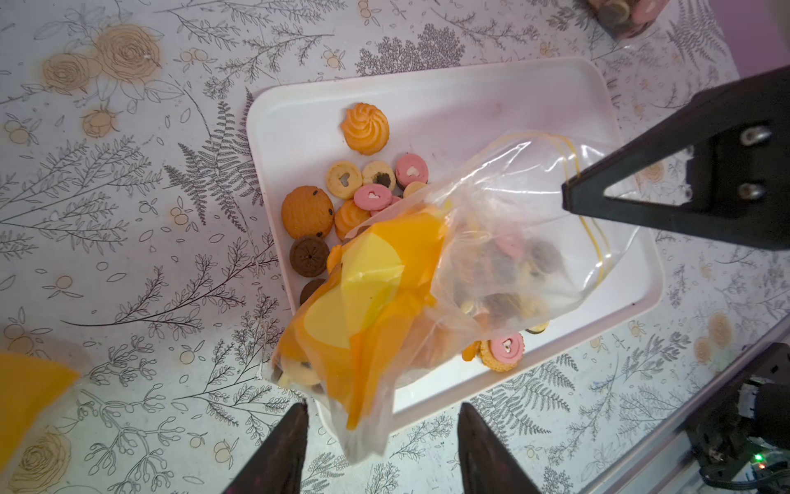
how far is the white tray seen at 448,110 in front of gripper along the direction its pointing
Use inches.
About 9.2 in along the axis.
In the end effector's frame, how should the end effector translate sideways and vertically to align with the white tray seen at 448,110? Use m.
To center the white tray seen at 448,110 on the tool axis, the gripper moves 0.061 m to the right and 0.085 m up.
